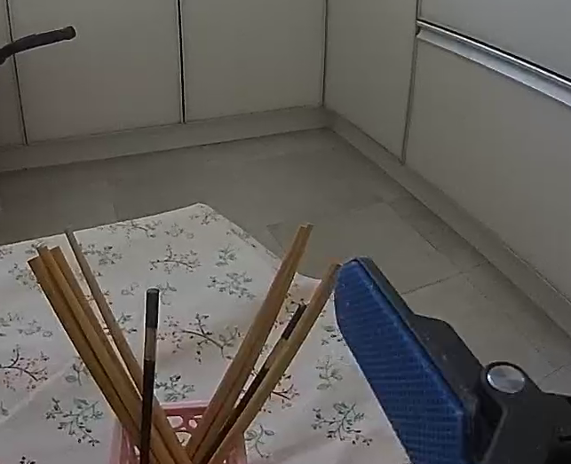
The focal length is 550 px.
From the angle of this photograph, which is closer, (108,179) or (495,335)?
(495,335)

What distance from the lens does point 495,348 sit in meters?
0.88

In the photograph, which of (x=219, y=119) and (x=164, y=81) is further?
(x=219, y=119)

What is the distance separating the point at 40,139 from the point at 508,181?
1.06 m

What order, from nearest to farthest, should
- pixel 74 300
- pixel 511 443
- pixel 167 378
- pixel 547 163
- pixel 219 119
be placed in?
pixel 511 443 < pixel 74 300 < pixel 167 378 < pixel 547 163 < pixel 219 119

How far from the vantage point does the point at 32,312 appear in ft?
1.65

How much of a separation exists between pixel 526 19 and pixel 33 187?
43.94 inches

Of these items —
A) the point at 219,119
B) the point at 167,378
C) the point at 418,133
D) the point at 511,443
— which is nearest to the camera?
the point at 511,443

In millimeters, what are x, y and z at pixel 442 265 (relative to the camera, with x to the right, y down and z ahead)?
(317, 77, 1070)

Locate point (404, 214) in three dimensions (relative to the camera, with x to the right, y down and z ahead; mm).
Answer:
(271, -31, 1226)

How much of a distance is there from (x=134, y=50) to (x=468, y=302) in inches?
36.52

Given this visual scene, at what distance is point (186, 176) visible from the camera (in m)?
1.32

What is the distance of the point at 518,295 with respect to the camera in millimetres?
995

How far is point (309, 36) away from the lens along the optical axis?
1388 millimetres

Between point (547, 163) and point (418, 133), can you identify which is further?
point (418, 133)

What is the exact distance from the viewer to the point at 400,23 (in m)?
1.11

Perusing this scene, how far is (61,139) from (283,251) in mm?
627

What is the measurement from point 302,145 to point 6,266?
3.393 ft

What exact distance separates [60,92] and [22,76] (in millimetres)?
102

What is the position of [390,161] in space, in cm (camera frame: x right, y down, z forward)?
(26.1, -16.3, 133.2)

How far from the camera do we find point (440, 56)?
102.0 cm

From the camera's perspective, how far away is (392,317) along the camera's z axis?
105 mm

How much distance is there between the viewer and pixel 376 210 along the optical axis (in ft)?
4.06
